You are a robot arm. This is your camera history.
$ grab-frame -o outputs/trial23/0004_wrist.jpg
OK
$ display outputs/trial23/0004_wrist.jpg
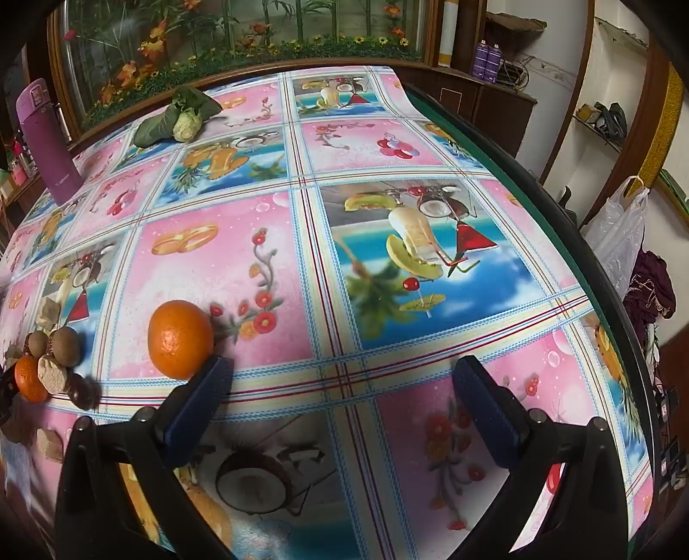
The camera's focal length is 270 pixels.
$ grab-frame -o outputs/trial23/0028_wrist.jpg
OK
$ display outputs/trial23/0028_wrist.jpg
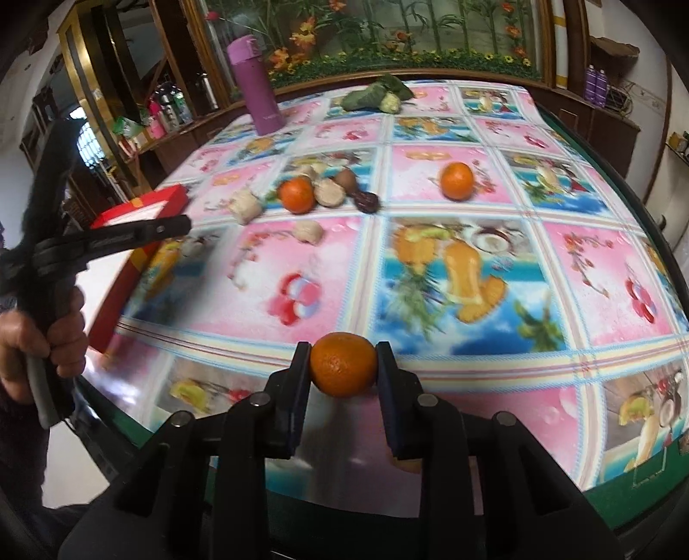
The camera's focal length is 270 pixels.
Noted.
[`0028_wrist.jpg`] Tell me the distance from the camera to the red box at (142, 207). Roughly 32.6 cm.
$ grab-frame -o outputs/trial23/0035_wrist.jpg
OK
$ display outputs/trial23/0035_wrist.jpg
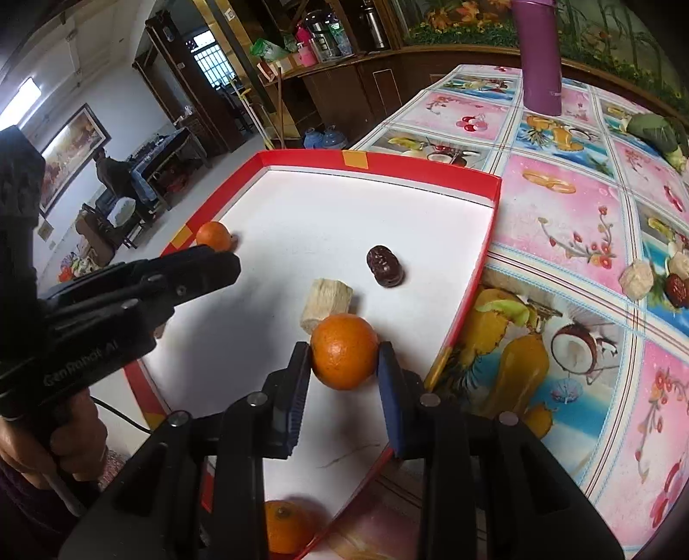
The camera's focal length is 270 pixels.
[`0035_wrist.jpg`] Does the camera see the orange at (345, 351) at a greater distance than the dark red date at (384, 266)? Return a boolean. False
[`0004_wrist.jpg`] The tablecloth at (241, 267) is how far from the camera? Roughly 14.4 cm.
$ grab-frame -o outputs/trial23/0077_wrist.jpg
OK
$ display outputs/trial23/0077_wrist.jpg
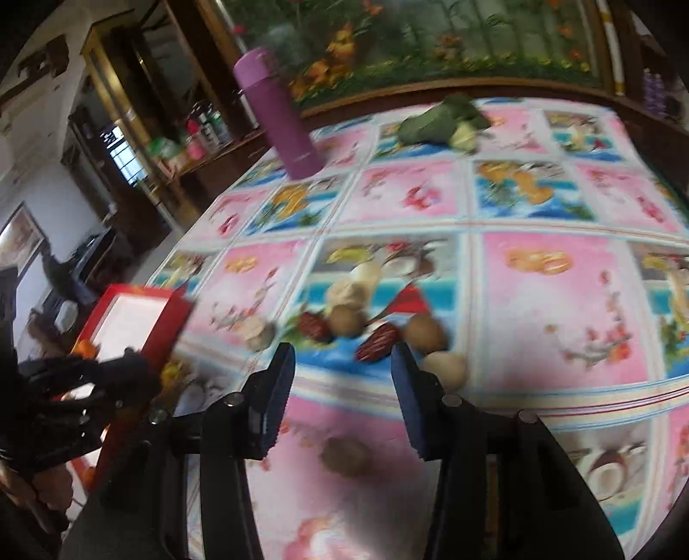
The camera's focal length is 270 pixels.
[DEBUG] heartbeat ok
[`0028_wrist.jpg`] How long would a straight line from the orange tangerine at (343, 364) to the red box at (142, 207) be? Roughly 42.2 cm.
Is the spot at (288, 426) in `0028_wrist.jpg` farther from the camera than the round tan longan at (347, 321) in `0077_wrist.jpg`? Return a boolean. False
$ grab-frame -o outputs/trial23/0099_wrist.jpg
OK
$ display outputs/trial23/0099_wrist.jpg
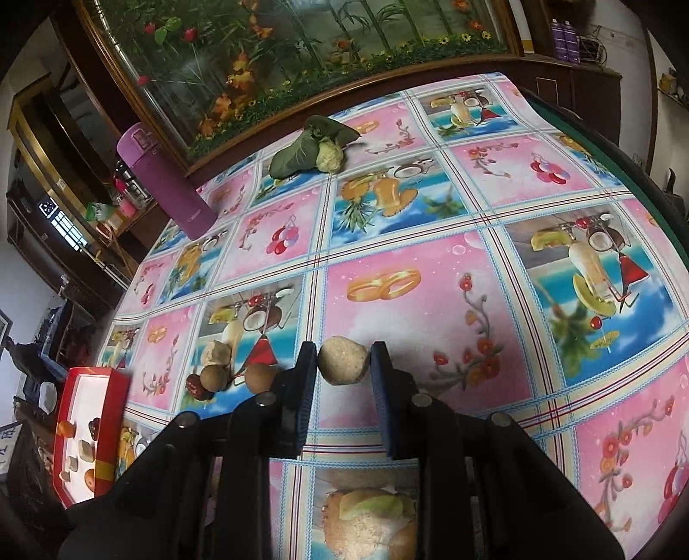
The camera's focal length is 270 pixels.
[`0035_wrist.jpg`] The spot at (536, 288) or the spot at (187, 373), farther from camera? The spot at (187, 373).
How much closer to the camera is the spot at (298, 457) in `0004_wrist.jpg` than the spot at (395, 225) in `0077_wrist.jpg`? 14.4 cm.
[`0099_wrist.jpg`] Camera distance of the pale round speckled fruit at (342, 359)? Roughly 11.4 cm.
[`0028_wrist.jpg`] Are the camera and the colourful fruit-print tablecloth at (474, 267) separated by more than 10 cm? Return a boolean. True
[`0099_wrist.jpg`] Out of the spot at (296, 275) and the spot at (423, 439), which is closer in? The spot at (423, 439).
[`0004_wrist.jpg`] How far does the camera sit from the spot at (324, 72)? Roughly 33.0 cm.
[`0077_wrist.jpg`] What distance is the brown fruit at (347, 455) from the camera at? Roughly 11.6 cm.
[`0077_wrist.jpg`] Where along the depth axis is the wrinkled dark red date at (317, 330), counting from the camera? Roughly 16.7 cm.
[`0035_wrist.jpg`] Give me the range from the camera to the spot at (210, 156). Roughly 333.7 cm.
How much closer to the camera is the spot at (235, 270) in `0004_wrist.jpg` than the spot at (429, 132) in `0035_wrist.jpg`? 11.2 cm.
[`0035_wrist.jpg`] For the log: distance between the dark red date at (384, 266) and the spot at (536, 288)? Roughly 9.6 cm.
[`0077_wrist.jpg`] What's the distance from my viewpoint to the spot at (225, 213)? Roughly 41.2 cm.
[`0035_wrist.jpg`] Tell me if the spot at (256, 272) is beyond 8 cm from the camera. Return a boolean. True
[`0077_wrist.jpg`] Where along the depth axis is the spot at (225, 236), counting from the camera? Roughly 35.5 cm.
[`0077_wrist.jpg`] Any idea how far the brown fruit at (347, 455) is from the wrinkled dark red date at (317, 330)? Roughly 8.0 cm.
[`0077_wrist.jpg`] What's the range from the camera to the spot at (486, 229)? Roughly 19.0 cm.
